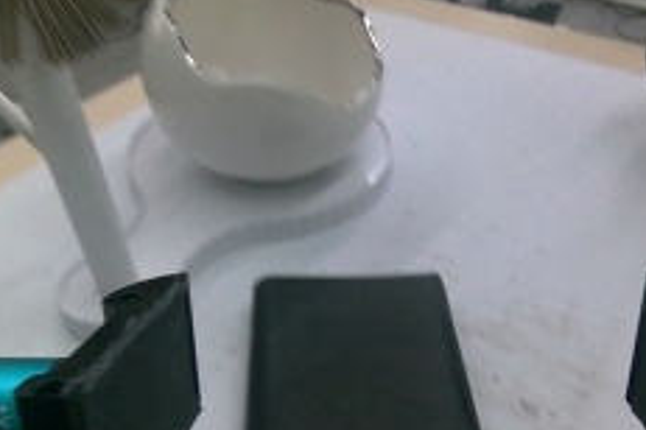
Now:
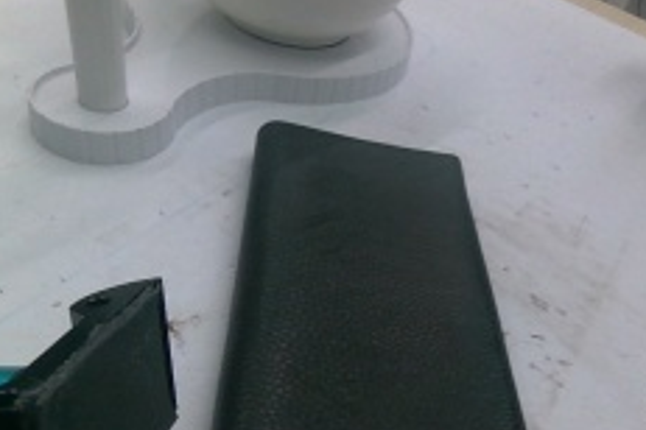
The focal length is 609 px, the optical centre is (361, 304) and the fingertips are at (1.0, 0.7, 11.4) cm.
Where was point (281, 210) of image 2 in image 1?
[277, 368]
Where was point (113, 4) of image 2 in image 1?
[101, 190]
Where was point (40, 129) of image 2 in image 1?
[71, 326]
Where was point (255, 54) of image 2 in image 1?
[245, 202]
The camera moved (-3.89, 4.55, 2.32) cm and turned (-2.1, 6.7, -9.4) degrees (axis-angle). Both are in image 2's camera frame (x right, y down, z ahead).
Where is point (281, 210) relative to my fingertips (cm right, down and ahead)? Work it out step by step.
In image 1: (277, 368)
Lens distortion: small
With the camera's turn undone = (277, 368) rotated by (2.1, -6.7, 9.4) degrees = (196, 326)
Parallax in y = 326 − 210 = 116 px
Pixels from centre = 326 − 304 = 22 px
Depth = (focal length × move down − pixels from centre × move ahead) ÷ parallax = (609 × 4.55 − 22 × 2.32) ÷ 116 = (2770.95 − 51.04) ÷ 116 = 2719.91 ÷ 116 = 23.4 cm
Right of the camera = (x − centre x) × depth ÷ focal length = (281 − 361) × 23.4 ÷ 609 = -3.1 cm
Down from the camera = (y − centre y) × depth ÷ focal length = (210 − 304) × 23.4 ÷ 609 = -3.6 cm
From the fingertips = (right, down, depth) − fingertips = (-3.1, -3.6, 23.4) − (1.0, 0.7, 11.4) = (-4.1, -4.3, 12.0) cm
If I closed now, would that point be between the fingertips? no
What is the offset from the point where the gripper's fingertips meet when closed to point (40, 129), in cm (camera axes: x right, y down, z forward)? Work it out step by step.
In image 1: (71, 326)
Lens distortion: small
With the camera's turn undone = (71, 326) rotated by (2.1, -6.7, 9.4) degrees = (-20, 248)
Parallax in y = 248 − 129 = 119 px
Pixels from centre = 248 − 304 = -56 px
Depth = (focal length × move down − pixels from centre × move ahead) ÷ parallax = (609 × 4.55 − (-56) × 2.32) ÷ 119 = (2770.95 − (-129.92)) ÷ 119 = 2900.87 ÷ 119 = 24.4 cm
Right of the camera ≈ -13.0 cm
Down from the camera ≈ -7.1 cm
From the fingertips = (right, down, depth) − fingertips = (-13.0, -7.1, 24.4) − (1.0, 0.7, 11.4) = (-14.0, -7.8, 13.0) cm
If I closed now, would that point be between the fingertips? no
